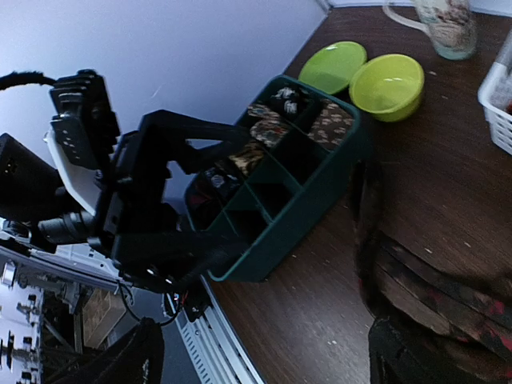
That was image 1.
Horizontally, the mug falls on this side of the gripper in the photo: right
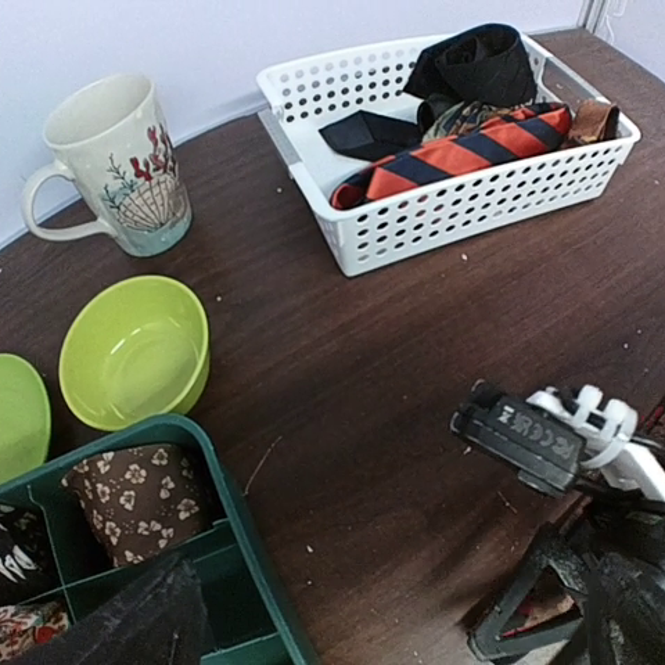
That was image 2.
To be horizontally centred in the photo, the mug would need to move right.
